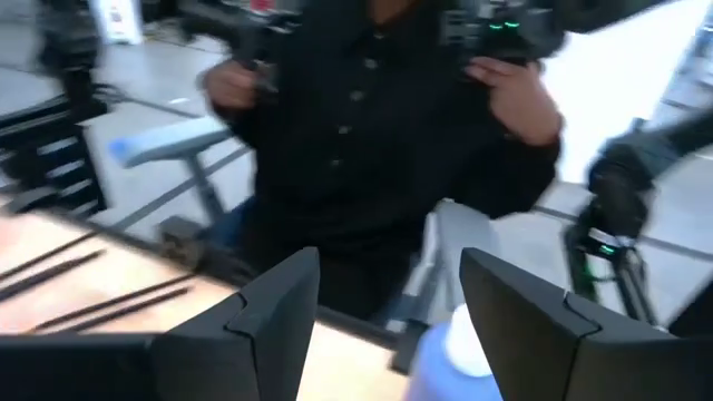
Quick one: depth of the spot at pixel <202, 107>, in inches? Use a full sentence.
In this image, the depth of the spot at pixel <202, 107> is roughly 113.4 in.
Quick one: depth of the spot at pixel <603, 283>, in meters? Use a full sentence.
The spot at pixel <603, 283> lies at roughly 0.418 m from the camera.
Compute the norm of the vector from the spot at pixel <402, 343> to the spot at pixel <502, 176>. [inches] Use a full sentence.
Measured in 3D, the distance from the spot at pixel <402, 343> to the spot at pixel <502, 176> is 14.5 in.
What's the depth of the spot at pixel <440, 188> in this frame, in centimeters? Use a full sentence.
From the viewpoint of this photo, the spot at pixel <440, 188> is 60.6 cm away.
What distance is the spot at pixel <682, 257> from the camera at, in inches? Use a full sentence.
From the viewpoint of this photo, the spot at pixel <682, 257> is 75.8 in away.
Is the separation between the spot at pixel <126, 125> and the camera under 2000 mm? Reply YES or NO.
NO
